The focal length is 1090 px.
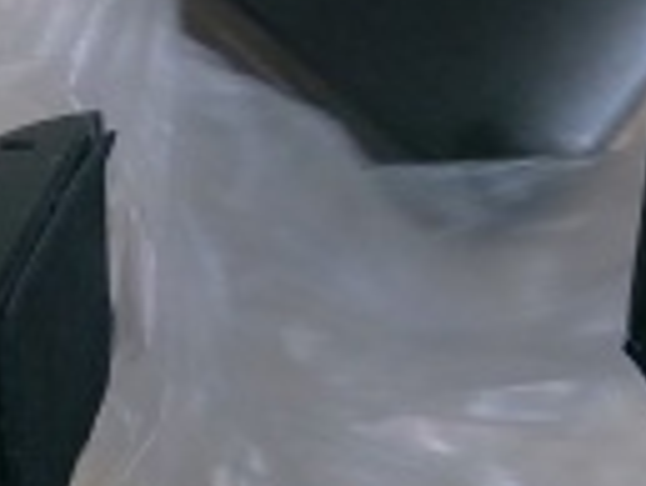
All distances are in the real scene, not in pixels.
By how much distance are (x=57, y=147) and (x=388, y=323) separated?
0.271 feet

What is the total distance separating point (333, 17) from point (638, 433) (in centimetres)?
9.0

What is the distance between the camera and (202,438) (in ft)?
0.552

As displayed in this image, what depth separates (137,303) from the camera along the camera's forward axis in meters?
0.166

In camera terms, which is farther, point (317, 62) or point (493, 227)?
point (493, 227)

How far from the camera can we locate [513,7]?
0.128 metres

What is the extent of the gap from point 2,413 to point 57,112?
98 mm

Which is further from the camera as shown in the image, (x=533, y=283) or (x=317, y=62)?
(x=533, y=283)

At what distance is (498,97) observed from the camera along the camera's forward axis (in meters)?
0.129

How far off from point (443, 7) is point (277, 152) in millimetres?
43

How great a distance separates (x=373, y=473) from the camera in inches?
6.74

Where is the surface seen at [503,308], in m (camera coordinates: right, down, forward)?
(0.028, 0.010, 0.170)

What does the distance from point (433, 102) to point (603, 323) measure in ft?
0.203

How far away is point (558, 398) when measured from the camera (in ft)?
0.575

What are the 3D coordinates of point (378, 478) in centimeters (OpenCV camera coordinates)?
(0.9, 3.7, 17.1)

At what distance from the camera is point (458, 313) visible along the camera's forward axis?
0.559 feet

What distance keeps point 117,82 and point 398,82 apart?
0.179 feet

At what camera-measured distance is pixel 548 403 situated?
0.574 ft

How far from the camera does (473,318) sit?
0.171 meters

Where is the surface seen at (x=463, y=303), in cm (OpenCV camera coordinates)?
(2.2, 0.9, 17.0)
